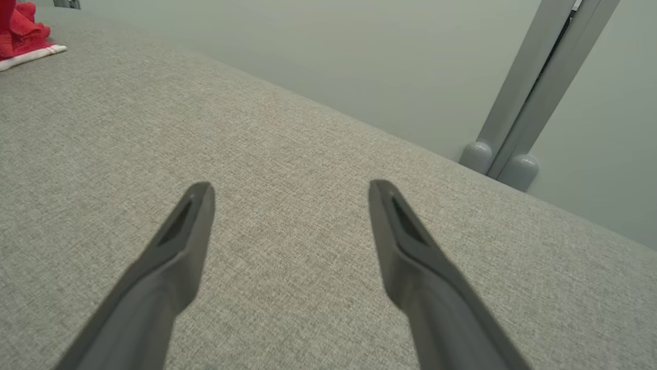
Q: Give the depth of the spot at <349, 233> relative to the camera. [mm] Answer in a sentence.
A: The distance from the camera to the spot at <349, 233> is 228 mm.
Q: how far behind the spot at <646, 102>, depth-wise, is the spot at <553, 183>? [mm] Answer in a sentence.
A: Behind the spot at <646, 102>, at a greater camera distance, sits the spot at <553, 183>, by 109 mm.
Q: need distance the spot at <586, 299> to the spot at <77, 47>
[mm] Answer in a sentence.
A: distance from the spot at <586, 299> to the spot at <77, 47> is roughly 449 mm
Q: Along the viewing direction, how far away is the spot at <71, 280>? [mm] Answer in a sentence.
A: Measured from the camera, the spot at <71, 280> is 174 mm away.
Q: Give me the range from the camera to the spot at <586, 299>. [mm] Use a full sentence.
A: The distance from the camera to the spot at <586, 299> comes out to 226 mm.
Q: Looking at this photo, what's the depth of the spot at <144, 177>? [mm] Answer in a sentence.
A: In camera coordinates, the spot at <144, 177> has a depth of 233 mm.
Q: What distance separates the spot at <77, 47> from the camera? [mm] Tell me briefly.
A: The depth at the spot at <77, 47> is 354 mm.
